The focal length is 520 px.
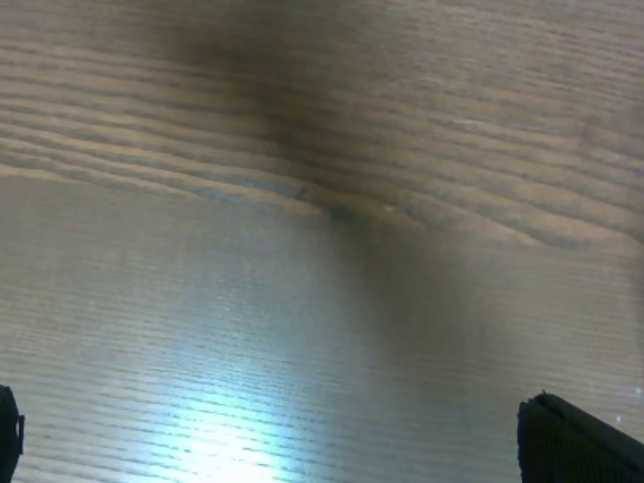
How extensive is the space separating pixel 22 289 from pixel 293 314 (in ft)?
0.53

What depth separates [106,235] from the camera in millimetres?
297

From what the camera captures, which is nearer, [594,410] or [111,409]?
[111,409]

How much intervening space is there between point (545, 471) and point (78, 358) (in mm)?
274

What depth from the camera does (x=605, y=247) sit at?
0.34m

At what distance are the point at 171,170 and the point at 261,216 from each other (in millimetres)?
61

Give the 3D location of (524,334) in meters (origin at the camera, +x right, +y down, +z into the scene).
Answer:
(0.124, 0.058, 0.332)

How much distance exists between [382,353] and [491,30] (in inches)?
8.43

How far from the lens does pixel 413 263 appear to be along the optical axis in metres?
0.32

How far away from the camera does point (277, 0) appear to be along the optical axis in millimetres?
316

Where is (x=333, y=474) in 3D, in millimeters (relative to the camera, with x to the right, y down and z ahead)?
(6, 140, 313)

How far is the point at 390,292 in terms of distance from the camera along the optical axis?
32.1 cm

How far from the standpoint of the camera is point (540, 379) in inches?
13.10

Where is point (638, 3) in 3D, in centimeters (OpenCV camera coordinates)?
(20.3, -15.3, 34.9)

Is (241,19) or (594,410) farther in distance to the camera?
(594,410)

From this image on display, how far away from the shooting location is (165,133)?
11.95 inches

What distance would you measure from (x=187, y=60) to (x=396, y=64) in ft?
0.42

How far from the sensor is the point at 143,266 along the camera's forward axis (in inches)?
11.79

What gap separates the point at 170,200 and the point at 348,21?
6.18 inches

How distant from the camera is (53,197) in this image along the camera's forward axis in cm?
29.3

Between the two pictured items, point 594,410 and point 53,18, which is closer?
point 53,18
